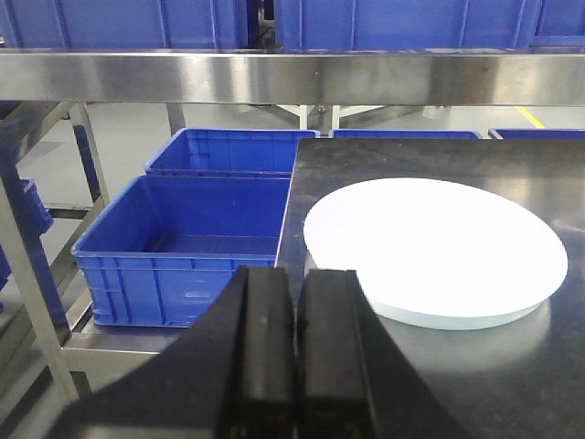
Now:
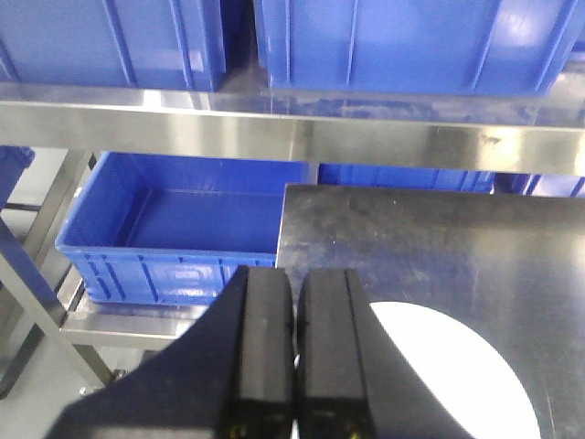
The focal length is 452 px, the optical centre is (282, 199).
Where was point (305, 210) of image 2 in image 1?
[317, 150]
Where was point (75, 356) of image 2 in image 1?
[71, 391]
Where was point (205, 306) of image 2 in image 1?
hidden
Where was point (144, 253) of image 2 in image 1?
[158, 257]
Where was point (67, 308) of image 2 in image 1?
[71, 329]
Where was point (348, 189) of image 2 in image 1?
[355, 139]
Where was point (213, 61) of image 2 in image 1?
[236, 29]
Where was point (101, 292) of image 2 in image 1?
[108, 312]
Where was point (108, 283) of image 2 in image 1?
[117, 299]
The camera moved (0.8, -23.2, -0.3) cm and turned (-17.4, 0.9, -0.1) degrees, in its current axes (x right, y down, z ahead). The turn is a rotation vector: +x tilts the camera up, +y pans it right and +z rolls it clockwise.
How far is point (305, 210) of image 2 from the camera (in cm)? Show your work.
Match in image 1: (317, 150)
Lens distortion: small
Corrected for the turn = (317, 150) rotated by (17.4, -0.9, 0.1) degrees = (313, 2)
Disparity in y = 2 - 210 = -208 px
Pixels from centre = 2 - 199 = -197 px
Depth = (focal length * move down - pixels from centre * move ahead) / disparity = (452 * (-23.2) - (-197) * (-0.3)) / (-208) = (-10486.4 - 59.1) / (-208) = -10545.5 / (-208) = 50.7 cm
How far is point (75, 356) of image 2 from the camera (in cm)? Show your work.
Match in image 1: (71, 391)
Lens distortion: small
Corrected for the turn = (71, 391) rotated by (17.4, -0.9, 0.1) degrees = (78, 244)
Disparity in y = 244 - 356 = -112 px
Pixels from centre = 244 - 199 = 45 px
Depth = (focal length * move down - pixels from centre * move ahead) / disparity = (452 * (-23.2) - 45 * (-0.3)) / (-112) = (-10486.4 - (-13.5)) / (-112) = -10472.9 / (-112) = 93.5 cm
